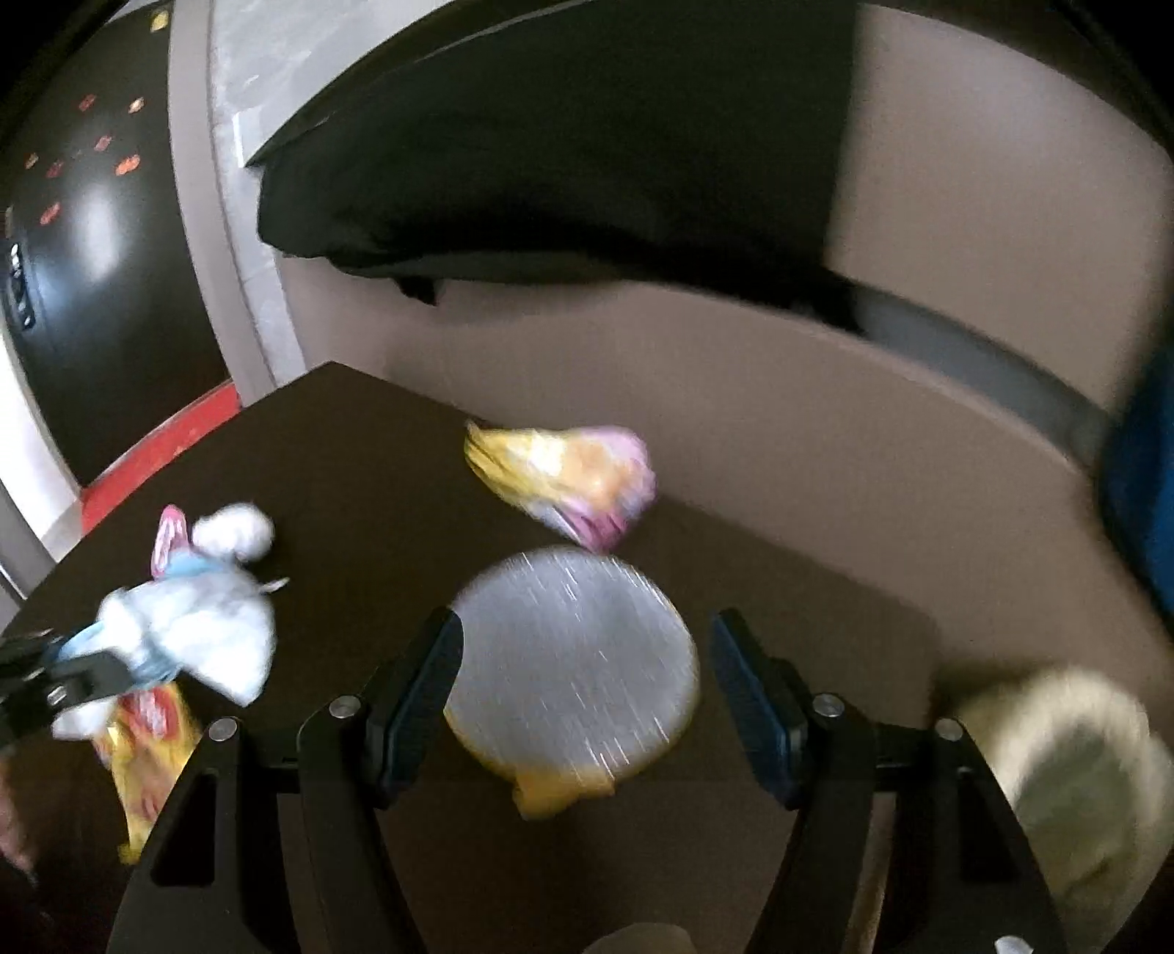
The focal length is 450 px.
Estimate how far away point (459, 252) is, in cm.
25.8
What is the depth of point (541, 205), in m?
0.194
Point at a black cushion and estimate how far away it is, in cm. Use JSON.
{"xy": [588, 184], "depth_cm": 17.3}
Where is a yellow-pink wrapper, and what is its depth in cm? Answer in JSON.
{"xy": [566, 478], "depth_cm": 24.7}
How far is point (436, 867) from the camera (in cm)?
11.8
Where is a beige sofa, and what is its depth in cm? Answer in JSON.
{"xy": [808, 456], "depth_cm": 20.5}
